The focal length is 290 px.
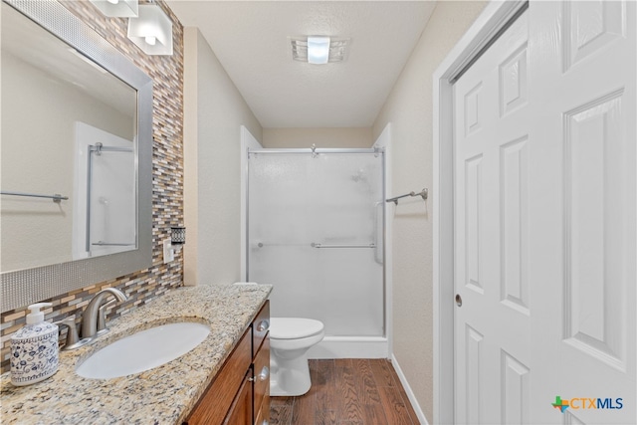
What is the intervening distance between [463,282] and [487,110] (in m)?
0.75

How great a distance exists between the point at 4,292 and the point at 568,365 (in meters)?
1.41

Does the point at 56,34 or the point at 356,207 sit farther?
the point at 356,207

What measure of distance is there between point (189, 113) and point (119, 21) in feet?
1.76

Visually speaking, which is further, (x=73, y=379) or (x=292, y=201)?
(x=292, y=201)

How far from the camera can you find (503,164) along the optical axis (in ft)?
3.41

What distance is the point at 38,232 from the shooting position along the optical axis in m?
0.80

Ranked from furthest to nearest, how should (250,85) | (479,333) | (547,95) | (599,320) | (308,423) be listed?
(250,85) > (308,423) > (479,333) > (547,95) > (599,320)

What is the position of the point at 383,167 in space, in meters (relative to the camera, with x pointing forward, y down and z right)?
(2.64, -0.41, 0.60)

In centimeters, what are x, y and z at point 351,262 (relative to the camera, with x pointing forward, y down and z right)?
(267, 46, 31)

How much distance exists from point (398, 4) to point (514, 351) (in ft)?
5.38

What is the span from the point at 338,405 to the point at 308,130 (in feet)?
9.55

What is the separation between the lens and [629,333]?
59 centimetres

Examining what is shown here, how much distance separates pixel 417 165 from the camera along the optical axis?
1787 mm

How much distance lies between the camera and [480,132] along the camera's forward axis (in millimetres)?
1181

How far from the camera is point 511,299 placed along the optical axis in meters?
1.00

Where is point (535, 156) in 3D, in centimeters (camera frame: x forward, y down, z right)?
(84, -16, 64)

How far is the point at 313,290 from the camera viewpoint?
8.84 ft

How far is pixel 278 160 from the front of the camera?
2707 millimetres

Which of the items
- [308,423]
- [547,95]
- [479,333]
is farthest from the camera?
[308,423]

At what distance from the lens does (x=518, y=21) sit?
959mm

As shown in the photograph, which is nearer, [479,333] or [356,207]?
[479,333]

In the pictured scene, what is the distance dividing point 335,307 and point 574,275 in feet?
7.04
